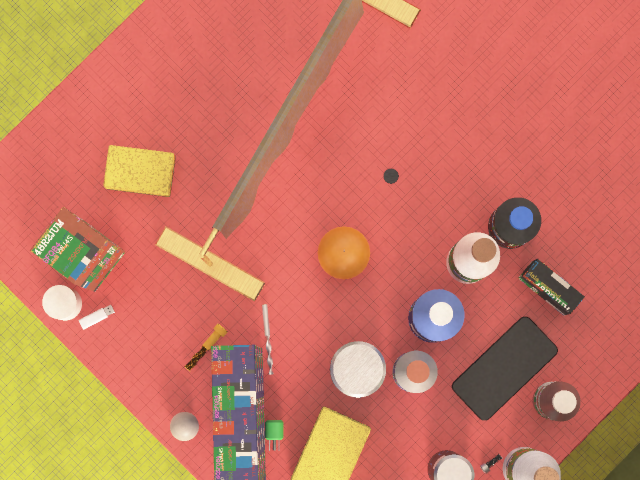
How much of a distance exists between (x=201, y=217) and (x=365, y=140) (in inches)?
10.00

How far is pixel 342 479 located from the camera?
2.213m

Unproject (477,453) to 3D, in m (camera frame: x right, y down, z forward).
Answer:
(0.218, 0.295, 2.255)

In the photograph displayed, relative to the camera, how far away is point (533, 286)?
2233 millimetres

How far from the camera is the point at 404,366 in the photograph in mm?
2159

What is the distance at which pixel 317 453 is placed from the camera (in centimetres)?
221.6

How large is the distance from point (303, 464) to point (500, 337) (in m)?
0.324

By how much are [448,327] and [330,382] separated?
217mm

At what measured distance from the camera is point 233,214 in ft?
7.000

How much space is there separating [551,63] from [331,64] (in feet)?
1.045

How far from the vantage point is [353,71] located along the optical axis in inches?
90.50

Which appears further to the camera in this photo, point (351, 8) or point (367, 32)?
point (367, 32)

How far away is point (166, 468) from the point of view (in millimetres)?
3052

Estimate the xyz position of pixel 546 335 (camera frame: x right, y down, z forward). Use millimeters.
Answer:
(314, 132, 2261)

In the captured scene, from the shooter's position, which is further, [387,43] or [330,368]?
[387,43]

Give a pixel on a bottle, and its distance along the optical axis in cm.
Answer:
(436,316), 210.5 cm

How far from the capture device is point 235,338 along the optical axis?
7.440 ft
